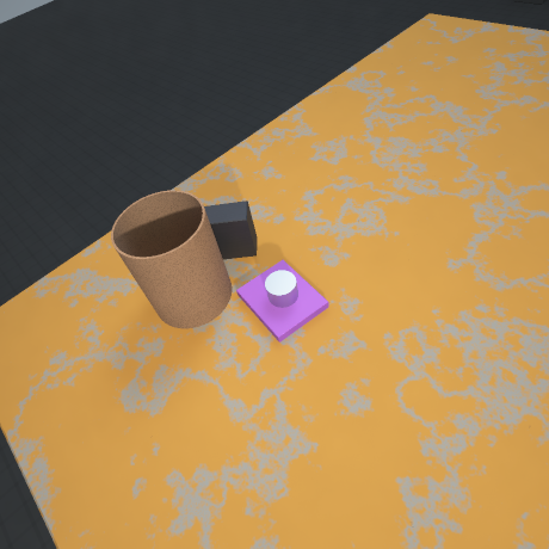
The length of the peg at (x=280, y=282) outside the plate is 2 centimeters.
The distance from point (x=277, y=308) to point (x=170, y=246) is 13 centimeters.
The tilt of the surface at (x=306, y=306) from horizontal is 0 deg.
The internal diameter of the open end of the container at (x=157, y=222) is 8 centimeters.
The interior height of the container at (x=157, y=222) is 9 centimeters.
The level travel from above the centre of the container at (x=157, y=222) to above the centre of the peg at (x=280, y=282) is 9 centimeters.
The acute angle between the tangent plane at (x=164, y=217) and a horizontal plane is 90 deg.
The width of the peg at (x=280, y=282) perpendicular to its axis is 3 centimeters.
